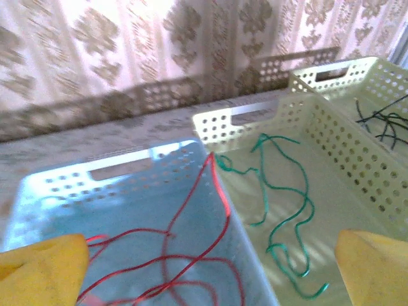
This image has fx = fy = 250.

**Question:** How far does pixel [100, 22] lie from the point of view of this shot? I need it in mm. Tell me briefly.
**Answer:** Roughly 387 millimetres.

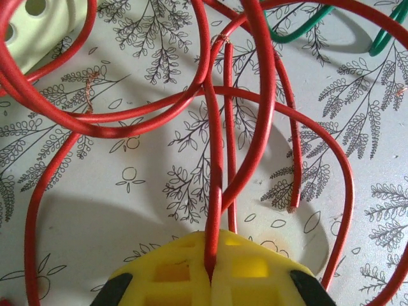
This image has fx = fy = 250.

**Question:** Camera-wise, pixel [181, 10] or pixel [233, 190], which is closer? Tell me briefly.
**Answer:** Pixel [233, 190], I think.

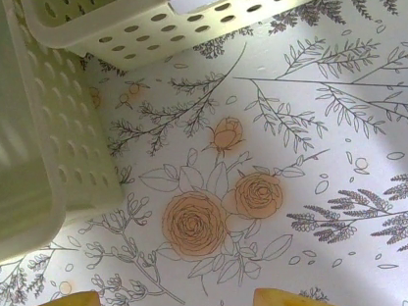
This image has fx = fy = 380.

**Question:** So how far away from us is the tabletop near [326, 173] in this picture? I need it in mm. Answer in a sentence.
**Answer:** I'd estimate 211 millimetres.

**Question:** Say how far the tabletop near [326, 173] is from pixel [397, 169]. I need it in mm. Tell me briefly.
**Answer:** 34 millimetres

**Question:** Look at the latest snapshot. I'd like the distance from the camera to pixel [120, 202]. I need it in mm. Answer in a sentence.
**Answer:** It's about 233 millimetres away.

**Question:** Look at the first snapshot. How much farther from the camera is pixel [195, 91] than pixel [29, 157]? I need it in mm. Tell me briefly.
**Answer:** 106 millimetres, approximately.

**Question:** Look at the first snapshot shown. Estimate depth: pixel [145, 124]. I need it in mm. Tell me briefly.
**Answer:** Approximately 479 millimetres.

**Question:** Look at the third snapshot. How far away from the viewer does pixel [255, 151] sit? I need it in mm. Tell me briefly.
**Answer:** Approximately 221 millimetres.

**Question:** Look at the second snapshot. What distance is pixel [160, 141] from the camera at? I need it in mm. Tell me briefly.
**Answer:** Around 104 millimetres.

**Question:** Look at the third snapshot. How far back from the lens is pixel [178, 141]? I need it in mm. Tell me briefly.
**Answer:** Looks like 233 millimetres.

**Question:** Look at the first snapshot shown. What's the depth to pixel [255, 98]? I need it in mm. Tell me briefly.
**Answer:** Roughly 539 millimetres.

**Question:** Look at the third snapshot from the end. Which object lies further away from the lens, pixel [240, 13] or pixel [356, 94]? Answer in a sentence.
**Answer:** Pixel [356, 94] lies farther out.

